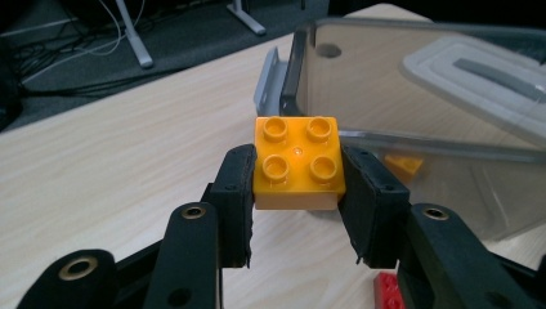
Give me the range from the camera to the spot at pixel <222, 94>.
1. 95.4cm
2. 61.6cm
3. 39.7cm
3. 39.7cm
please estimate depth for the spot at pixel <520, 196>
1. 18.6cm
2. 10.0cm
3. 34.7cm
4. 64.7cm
1. 18.6cm
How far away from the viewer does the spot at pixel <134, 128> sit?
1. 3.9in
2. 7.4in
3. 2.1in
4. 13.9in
4. 13.9in
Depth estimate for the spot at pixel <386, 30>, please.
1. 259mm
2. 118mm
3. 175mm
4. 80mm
1. 259mm
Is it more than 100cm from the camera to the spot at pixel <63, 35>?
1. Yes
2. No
1. Yes
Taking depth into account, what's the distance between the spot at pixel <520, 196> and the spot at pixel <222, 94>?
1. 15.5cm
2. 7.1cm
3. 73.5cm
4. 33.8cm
4. 33.8cm
